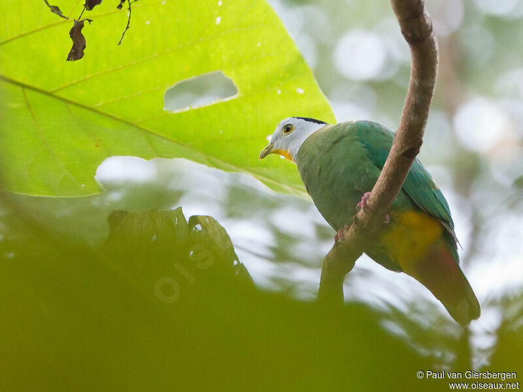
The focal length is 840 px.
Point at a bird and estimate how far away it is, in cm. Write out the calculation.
Pixel: (406, 219)
Edges: (291, 117), (479, 307)
Span in the image = √((479 - 291)² + (307 - 117)²) = 267 px
True span ≈ 21.0 cm
Distance = focal length × true span / span in the image = 840 × 21.0 / 267 = 66.1 cm
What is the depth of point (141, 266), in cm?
32.9
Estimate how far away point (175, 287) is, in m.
0.329
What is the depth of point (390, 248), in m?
0.653
